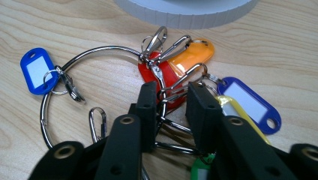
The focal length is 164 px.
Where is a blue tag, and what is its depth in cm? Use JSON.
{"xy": [36, 71], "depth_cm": 11.7}
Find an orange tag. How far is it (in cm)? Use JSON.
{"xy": [191, 56], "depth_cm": 12.2}
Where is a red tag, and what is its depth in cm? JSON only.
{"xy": [169, 77], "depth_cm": 11.5}
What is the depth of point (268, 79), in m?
0.121
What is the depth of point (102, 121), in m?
0.107
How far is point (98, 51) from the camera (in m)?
0.134
